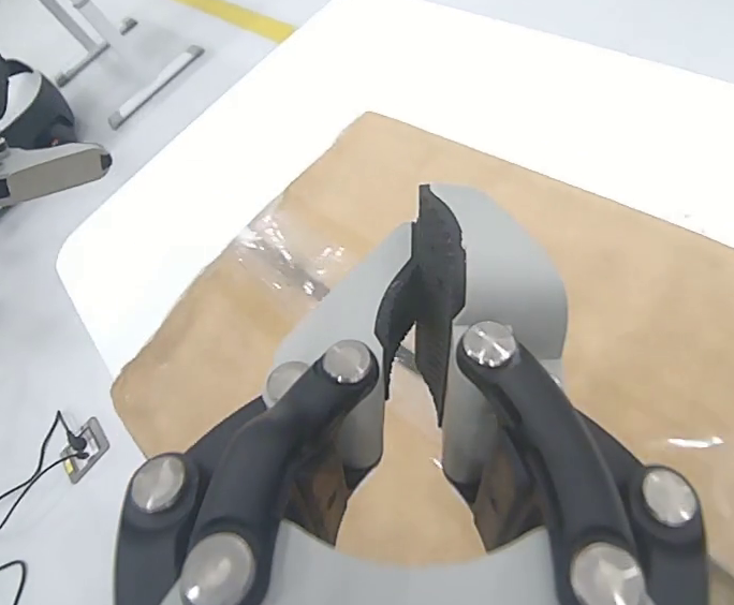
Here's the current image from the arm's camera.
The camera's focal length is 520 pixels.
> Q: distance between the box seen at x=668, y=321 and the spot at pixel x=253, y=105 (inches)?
24.8 in
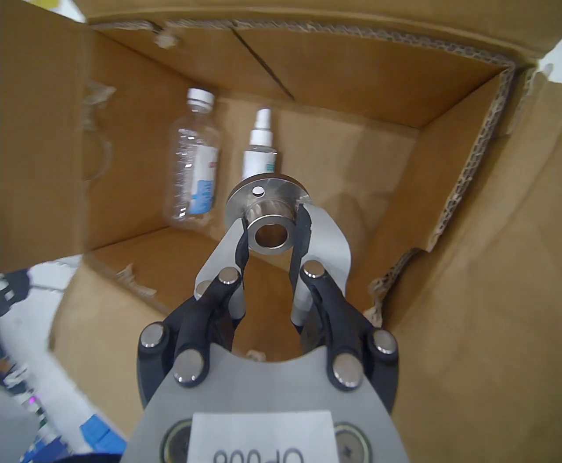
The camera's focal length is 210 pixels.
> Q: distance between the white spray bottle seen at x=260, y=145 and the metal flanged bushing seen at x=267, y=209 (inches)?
5.9 in
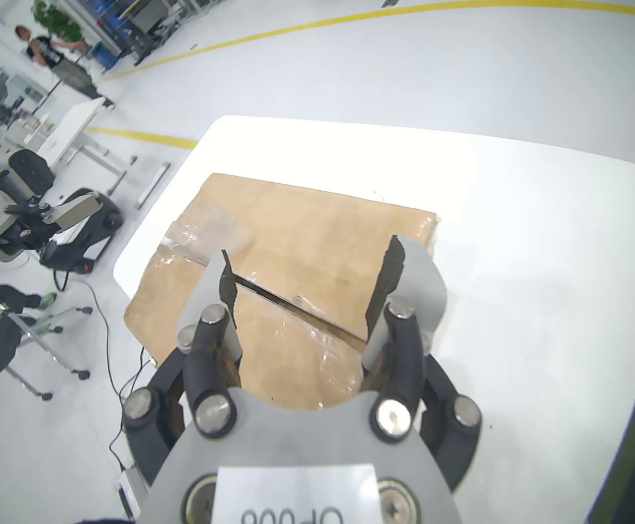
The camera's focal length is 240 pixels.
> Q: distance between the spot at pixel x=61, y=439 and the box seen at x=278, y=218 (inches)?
86.8 in
